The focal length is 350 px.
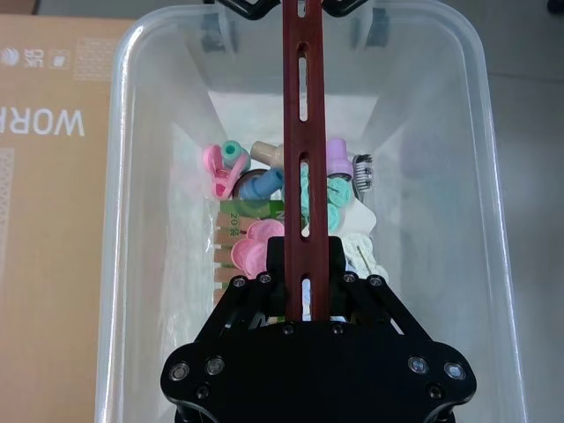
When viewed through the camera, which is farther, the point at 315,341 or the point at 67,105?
the point at 67,105

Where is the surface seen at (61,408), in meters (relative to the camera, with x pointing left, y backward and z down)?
(0.297, -0.465, 0.267)

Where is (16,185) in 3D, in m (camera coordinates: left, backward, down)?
(0.370, -0.480, -0.037)

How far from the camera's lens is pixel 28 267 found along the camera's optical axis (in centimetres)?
47.5

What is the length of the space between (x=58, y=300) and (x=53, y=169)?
0.18 meters

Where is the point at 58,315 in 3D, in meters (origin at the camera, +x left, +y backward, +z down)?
(0.306, -0.473, 0.143)

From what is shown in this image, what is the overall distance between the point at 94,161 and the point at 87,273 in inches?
6.19

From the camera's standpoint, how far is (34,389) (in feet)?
1.53

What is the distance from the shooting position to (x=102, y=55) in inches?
19.45

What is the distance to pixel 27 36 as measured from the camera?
49.3 cm

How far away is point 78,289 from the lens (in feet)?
1.56

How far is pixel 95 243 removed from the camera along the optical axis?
0.48m

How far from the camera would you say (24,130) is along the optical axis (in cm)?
48.4

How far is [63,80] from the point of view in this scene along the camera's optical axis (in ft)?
1.61

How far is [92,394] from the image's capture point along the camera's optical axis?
0.47m

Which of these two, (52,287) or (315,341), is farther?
(52,287)

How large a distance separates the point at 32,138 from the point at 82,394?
14.25 inches

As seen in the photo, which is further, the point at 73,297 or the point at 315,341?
the point at 73,297

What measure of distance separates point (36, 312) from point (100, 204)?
0.560ft

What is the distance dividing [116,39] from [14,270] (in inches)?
14.07

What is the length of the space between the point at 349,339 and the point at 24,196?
530mm
